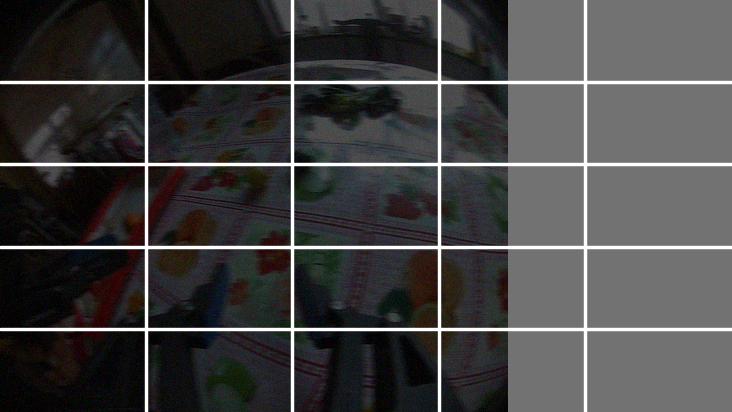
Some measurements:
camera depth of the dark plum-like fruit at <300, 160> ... 20.2cm
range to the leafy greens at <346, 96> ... 23.7cm
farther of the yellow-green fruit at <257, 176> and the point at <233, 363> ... the yellow-green fruit at <257, 176>
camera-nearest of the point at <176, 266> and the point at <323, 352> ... the point at <323, 352>
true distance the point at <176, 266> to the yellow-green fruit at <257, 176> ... 13.1cm
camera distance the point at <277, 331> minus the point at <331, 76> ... -17.9cm
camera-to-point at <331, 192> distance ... 18.6cm
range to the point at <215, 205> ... 23.2cm
